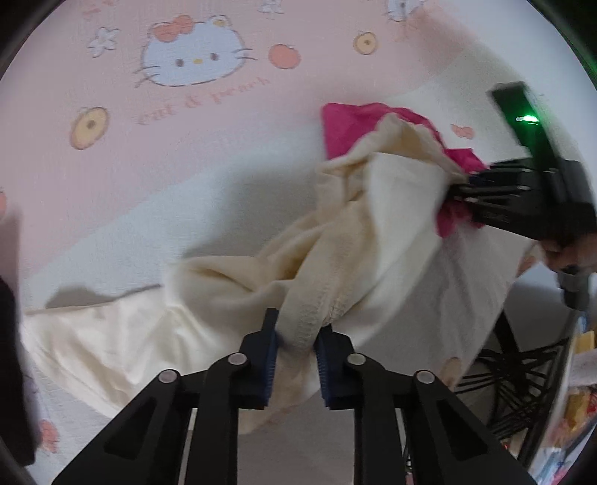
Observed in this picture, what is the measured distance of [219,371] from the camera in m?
0.07

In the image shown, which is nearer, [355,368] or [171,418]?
[171,418]

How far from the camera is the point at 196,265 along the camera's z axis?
163 mm

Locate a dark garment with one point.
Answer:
(11, 354)

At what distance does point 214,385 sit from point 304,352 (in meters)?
0.05

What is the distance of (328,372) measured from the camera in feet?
0.25

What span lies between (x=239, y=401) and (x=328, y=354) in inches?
1.53

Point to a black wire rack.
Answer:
(522, 373)

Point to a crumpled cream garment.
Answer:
[336,239]

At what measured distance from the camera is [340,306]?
0.373ft

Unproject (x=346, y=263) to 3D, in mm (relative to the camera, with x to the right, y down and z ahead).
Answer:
(25, 6, 117)

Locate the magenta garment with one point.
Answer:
(351, 123)

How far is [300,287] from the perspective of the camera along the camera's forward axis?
112 millimetres

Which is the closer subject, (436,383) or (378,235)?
(436,383)

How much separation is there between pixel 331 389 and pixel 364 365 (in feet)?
0.05

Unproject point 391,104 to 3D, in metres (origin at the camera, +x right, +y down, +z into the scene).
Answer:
(0.145, -0.225, 0.276)

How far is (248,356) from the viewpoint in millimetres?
84

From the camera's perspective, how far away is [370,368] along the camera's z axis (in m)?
0.07

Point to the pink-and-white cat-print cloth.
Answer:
(187, 157)

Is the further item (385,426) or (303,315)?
(303,315)

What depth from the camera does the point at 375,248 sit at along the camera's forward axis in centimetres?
12.3

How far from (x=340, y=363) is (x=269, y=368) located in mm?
27
